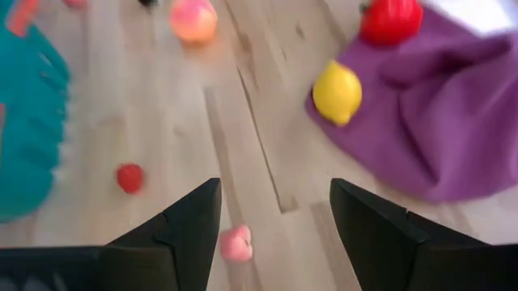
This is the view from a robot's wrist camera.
(1) If the wrist rolled 180 degrees so the camera is upside down, would the red toy raspberry at (x=130, y=173) show up to the right or left of the teal tupperware at (x=35, y=75)?
Solution: Left
(2) With a gradient filter shading the lower part of the frame, which of the red toy raspberry at (x=130, y=173) or the yellow lemon at (x=337, y=88) receives heavier shading?
Solution: The red toy raspberry
(3) Turning the picture a quarter turn clockwise, is the teal tupperware at (x=35, y=75) then below or above the yellow lemon at (x=337, y=88)?
Solution: Above
(4) After setting the jaws for the red toy raspberry at (x=130, y=173) and then reaching for the yellow lemon at (x=337, y=88), is the jaw gap too narrow or too wide?
Solution: Too narrow
(5) If the photo were cut vertically halfway between the yellow lemon at (x=337, y=88) and the red toy raspberry at (x=130, y=173), would the red toy raspberry at (x=130, y=173) be on the left or right piece?
Solution: Left
(6) Someone mistakenly called the bigger of these two the smaller one. Which did they call smaller, the red toy raspberry at (x=130, y=173) or the yellow lemon at (x=337, y=88)?
Solution: The yellow lemon
